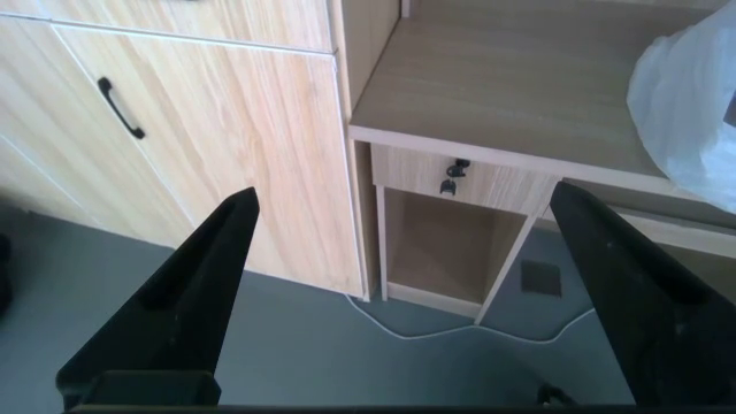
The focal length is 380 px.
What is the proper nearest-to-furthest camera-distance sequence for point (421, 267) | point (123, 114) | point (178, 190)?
point (123, 114)
point (178, 190)
point (421, 267)

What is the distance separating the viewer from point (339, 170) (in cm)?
62.4

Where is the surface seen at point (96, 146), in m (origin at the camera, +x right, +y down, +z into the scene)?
(-0.581, -0.143, 0.795)

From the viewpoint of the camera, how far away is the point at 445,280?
39.21 inches

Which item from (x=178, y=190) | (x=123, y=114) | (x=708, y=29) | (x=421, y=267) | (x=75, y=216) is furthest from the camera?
(x=75, y=216)

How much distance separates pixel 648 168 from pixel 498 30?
1.186 feet

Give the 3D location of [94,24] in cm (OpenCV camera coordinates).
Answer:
(-38.6, -26.8, 52.5)

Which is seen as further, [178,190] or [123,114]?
[178,190]

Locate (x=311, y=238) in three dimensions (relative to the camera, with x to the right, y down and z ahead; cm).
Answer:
(-12.3, 5.7, 83.2)

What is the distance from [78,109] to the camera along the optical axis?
2.305ft

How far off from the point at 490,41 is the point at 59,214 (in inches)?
53.44

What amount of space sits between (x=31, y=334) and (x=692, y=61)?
5.359 feet

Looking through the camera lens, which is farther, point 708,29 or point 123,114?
point 123,114

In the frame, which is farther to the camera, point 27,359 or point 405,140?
point 27,359

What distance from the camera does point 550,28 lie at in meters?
0.67

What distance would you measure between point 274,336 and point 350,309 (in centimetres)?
22.8

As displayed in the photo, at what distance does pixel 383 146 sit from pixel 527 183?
21.9 cm

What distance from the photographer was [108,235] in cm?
131.0

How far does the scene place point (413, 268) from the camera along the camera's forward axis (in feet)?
3.34

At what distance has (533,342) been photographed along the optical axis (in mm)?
1017

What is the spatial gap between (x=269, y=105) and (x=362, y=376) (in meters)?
0.75

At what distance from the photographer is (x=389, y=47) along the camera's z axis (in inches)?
25.80

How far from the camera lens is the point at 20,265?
125.6 centimetres
